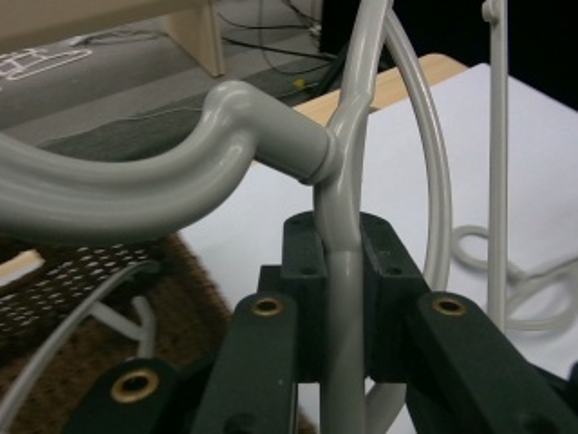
What distance is the surface at x=190, y=301 from the camera at? No need to be exact.

364 mm

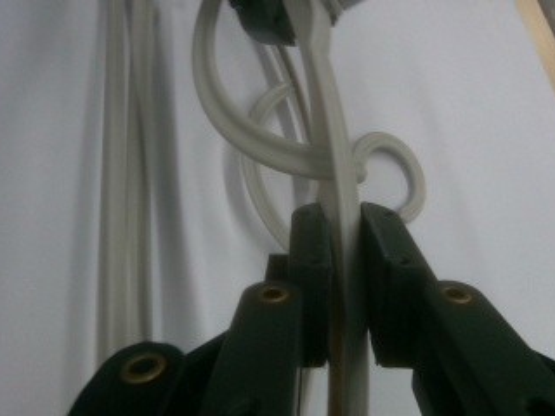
What distance is the surface at x=158, y=68 from the camera at? No need to be exact.

224 mm

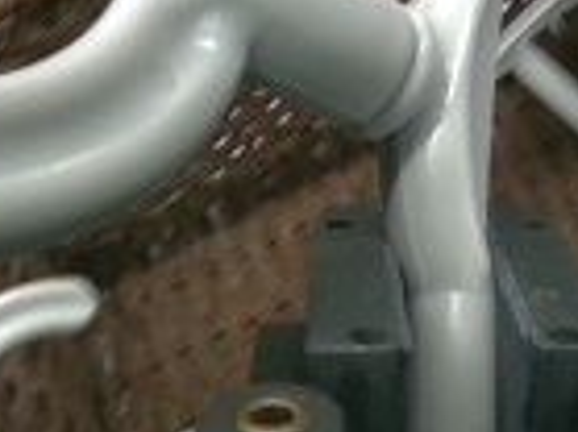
What distance is the surface at x=193, y=222 from the camera at? No need to be exact.

344 mm

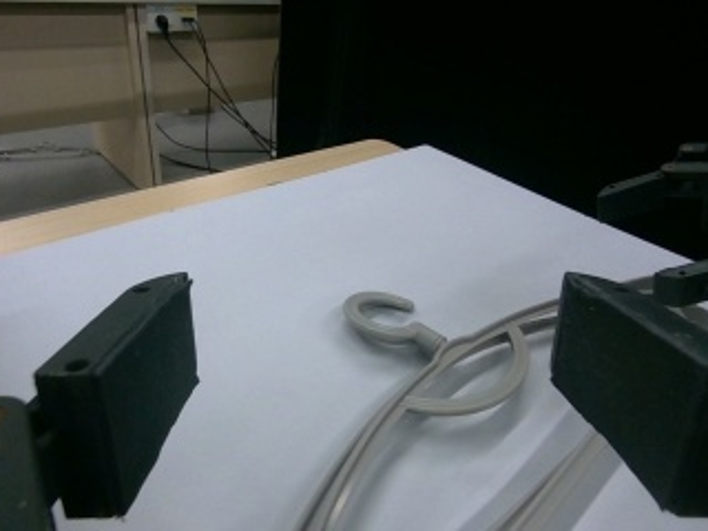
What distance is the surface at x=158, y=182 from the camera at? No need to be exact.

1798 mm

